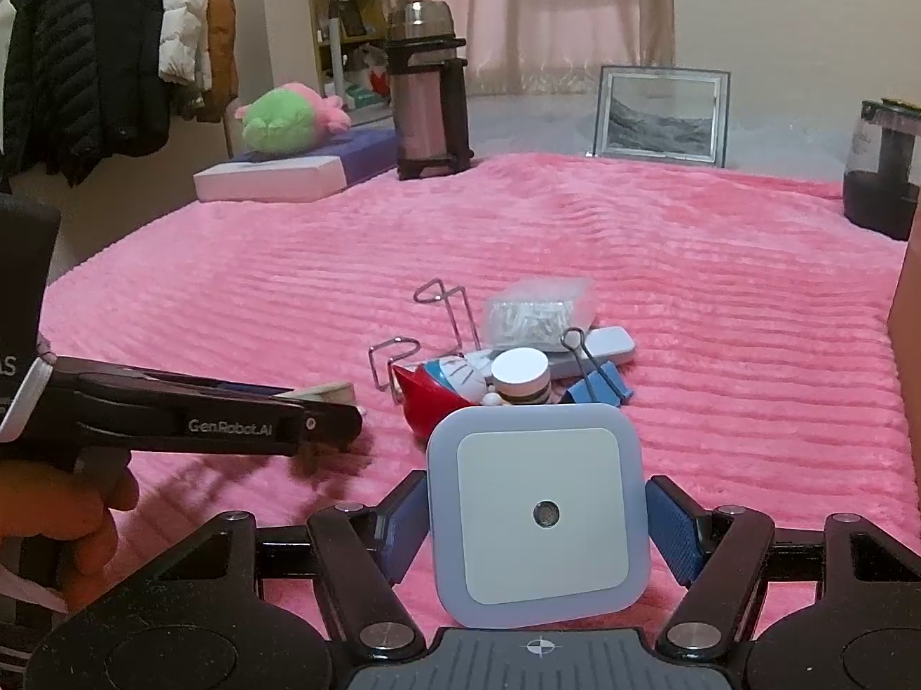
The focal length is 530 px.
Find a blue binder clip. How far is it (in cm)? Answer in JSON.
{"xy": [598, 387], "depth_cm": 28.4}
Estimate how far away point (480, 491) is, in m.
0.122
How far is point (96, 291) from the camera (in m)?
0.508
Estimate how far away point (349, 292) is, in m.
0.434
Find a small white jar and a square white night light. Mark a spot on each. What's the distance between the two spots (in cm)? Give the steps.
Small white jar: pixel (519, 376), depth ≈ 27.0 cm
Square white night light: pixel (538, 565), depth ≈ 11.9 cm
Gap across the image ≈ 4.1 cm
Depth gap = 27.0 - 11.9 = 15.1 cm
Distance = sqrt(gap across the image^2 + depth gap^2) = sqrt(4.1^2 + 15.1^2) = 15.6 cm
